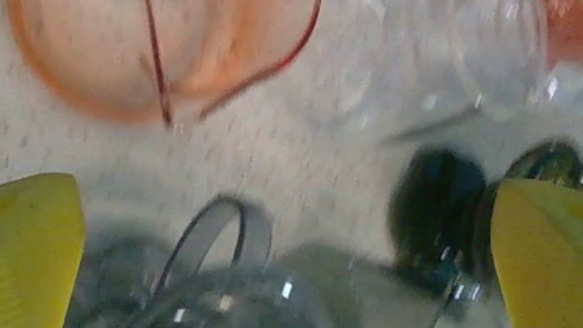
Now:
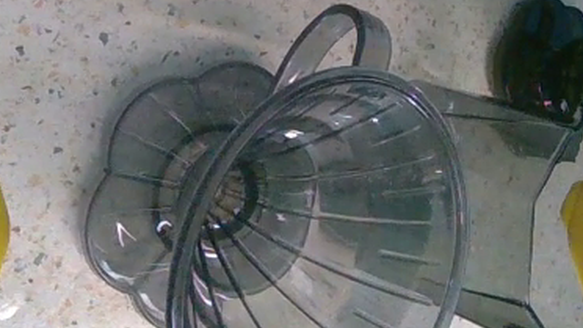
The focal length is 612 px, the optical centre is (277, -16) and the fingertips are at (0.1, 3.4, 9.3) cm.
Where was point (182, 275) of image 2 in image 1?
out of view
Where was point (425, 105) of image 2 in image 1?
[300, 297]
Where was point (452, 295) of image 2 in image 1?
out of view
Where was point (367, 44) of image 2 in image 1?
[247, 238]
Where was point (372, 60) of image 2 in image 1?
[251, 254]
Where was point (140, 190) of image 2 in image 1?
out of view
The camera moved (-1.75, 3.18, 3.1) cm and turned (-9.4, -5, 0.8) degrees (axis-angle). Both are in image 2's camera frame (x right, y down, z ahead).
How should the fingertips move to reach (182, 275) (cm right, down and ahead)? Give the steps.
Same point in image 1: out of view, so can't triangulate
Estimated depth ≈ 13.9 cm
Right of the camera = (x - centre x) · depth / focal length = (182 - 277) · 13.9 / 612 = -2.2 cm
Down from the camera = (y - centre y) · depth / focal length = (275 - (-16)) · 13.9 / 612 = 6.6 cm
From the fingertips = (right, down, depth) - fingertips = (-2.2, 6.6, 13.9) - (0.1, 3.4, 9.3) = (-2.3, 3.2, 4.6) cm
Between the fingers? no
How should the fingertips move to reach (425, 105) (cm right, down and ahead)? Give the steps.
Same point in image 1: (300, 297)
Lens distortion: small
Corrected for the turn = (300, 297) rotated by (9.4, 5, -0.8) degrees = (354, 180)
Shift in y = 180 - 105 = 75 px
Pixels from centre = 180 - (-16) = 196 px
Depth = (focal length · move down - pixels from centre · move ahead) / shift = (612 · 3.18 - 196 · 3.1) / 75 = (1946.16 - 607.6) / 75 = 1338.56 / 75 = 17.8 cm
Right of the camera = (x - centre x) · depth / focal length = (425 - 277) · 17.8 / 612 = 4.3 cm
Down from the camera = (y - centre y) · depth / focal length = (105 - (-16)) · 17.8 / 612 = 3.5 cm
From the fingertips = (right, down, depth) - fingertips = (4.3, 3.5, 17.8) - (0.1, 3.4, 9.3) = (4.2, 0.1, 8.5) cm
Between the fingers? no
